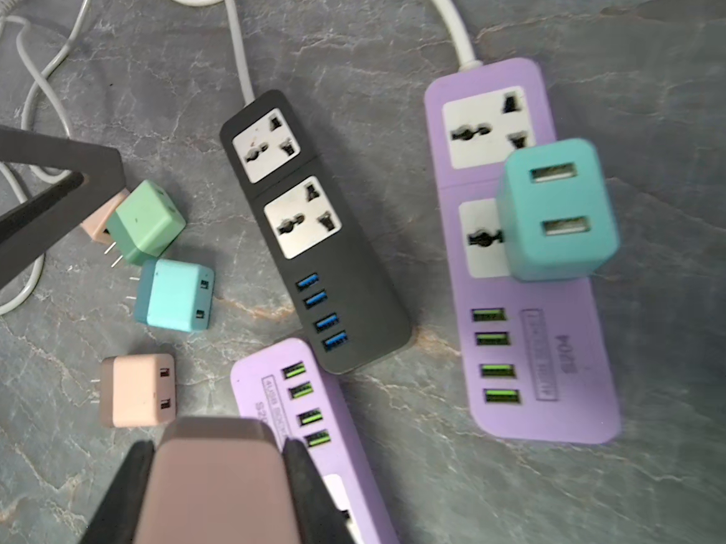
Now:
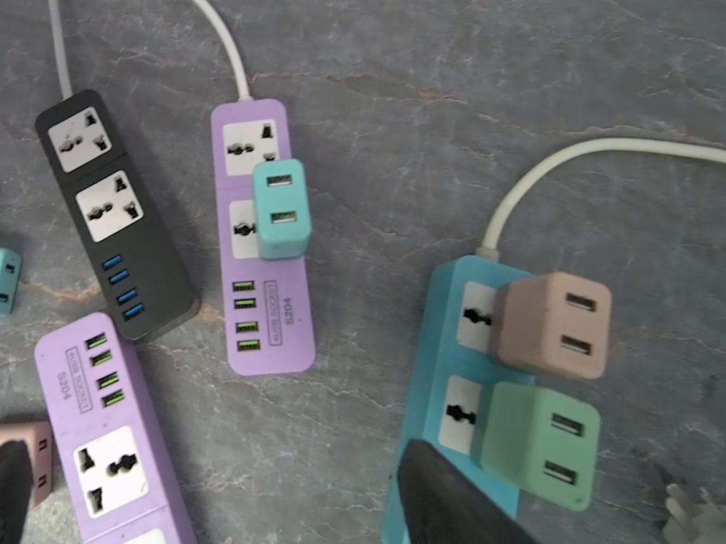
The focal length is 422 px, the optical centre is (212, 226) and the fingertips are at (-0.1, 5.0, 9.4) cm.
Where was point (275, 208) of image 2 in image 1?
[548, 214]
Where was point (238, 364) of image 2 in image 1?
[488, 420]
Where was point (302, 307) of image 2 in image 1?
[591, 350]
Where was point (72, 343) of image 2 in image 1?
[268, 370]
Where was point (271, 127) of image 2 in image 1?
[517, 96]
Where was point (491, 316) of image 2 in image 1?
out of view
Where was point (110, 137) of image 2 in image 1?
[298, 139]
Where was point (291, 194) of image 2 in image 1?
[576, 191]
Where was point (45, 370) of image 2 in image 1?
[241, 396]
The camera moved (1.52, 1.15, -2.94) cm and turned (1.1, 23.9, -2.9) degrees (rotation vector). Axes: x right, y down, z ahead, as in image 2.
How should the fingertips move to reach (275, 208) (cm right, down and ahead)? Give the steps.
Match in image 1: (548, 214)
Lens distortion: small
With the camera's turn undone = (548, 214) rotated by (-1.1, -23.9, 2.9) degrees = (322, 234)
Disparity in x = 322 - 275 = 47 px
Pixels from centre = 322 - 212 = 110 px
Depth = (focal length · move right - pixels from centre · move ahead) / disparity = (422 · 1.52 - 110 · (-2.94)) / 47 = (641.44 - (-323.4)) / 47 = 964.84 / 47 = 20.5 cm
Right of the camera = (x - centre x) · depth / focal length = (275 - 212) · 20.5 / 422 = 3.1 cm
Down from the camera = (y - centre y) · depth / focal length = (208 - 226) · 20.5 / 422 = -0.9 cm
Offset = (right, down, depth) - fingertips = (3.1, -0.9, 20.5) - (-0.1, 5.0, 9.4) = (3.2, -5.9, 11.1) cm
Would closing now pinch that exact spot? no
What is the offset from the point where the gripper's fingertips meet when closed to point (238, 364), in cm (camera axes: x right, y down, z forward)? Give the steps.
Match in image 1: (488, 420)
Lens distortion: small
With the camera's turn undone = (488, 420) rotated by (-1.1, -23.9, 2.9) degrees = (274, 408)
Disparity in y = 408 - 364 = 44 px
Pixels from centre = 408 - 226 = 182 px
Depth = (focal length · move down - pixels from centre · move ahead) / disparity = (422 · 1.15 - 182 · (-2.94)) / 44 = (485.3 - (-535.08)) / 44 = 1020.38 / 44 = 23.2 cm
Right of the camera ≈ 1.5 cm
Down from the camera ≈ 7.1 cm
Offset = (right, down, depth) - fingertips = (1.5, 7.1, 23.2) - (-0.1, 5.0, 9.4) = (1.6, 2.1, 13.8) cm
Would closing now pinch that exact spot? no
